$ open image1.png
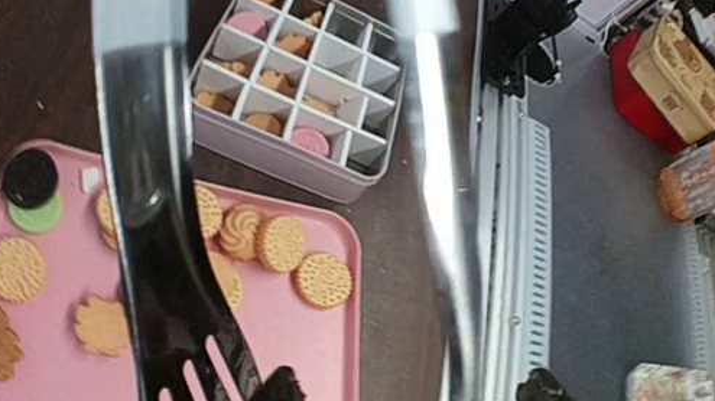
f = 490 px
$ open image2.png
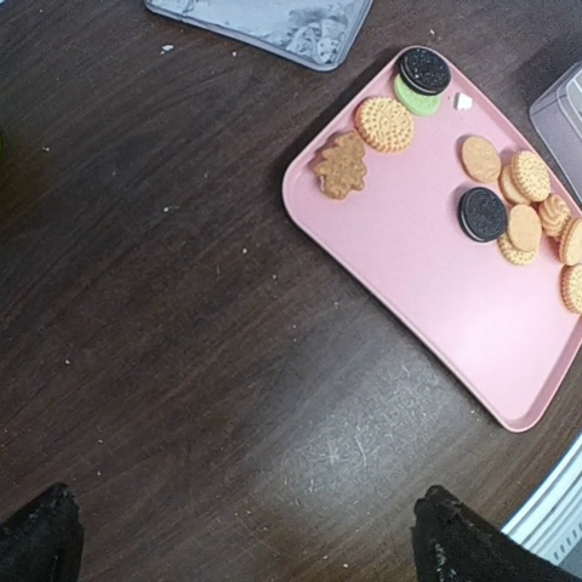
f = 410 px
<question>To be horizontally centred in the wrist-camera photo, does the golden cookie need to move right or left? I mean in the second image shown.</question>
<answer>Left.</answer>
